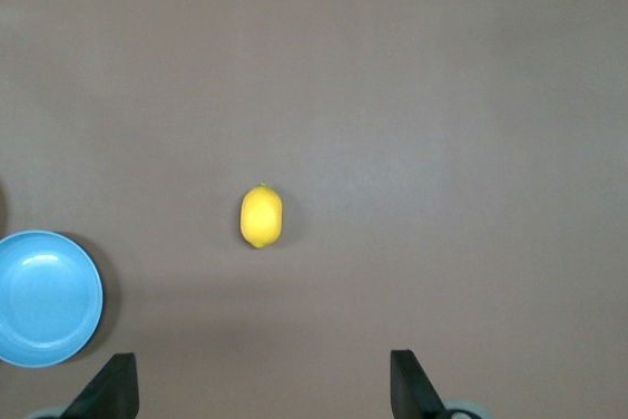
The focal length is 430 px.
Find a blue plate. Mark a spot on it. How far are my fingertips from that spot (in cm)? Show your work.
Where the fingertips would meet: at (265, 357), depth ~ 16.4 cm
Blue plate: at (35, 299), depth ~ 63.5 cm
Forward = object depth - fingertip depth = 63.5 - 16.4 = 47.1 cm
Right of the fingertips ~ -37.3 cm
Down from the fingertips ~ 8.7 cm
Distance = sqrt(forward**2 + right**2 + down**2) = sqrt(47.1**2 + (-37.3)**2 + 8.7**2) = 60.7 cm
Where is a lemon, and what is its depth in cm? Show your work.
Location: (262, 206)
Opposite edges: (261, 183), (261, 247)
Span in pixels = 247 - 183 = 64 px
Actual span ~ 9.1 cm
Distance = focal length * actual span / span in pixels = 430 * 9.1 / 64 = 61.1 cm
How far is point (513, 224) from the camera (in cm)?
64.4
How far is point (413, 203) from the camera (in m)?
0.647
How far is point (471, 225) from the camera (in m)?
0.645
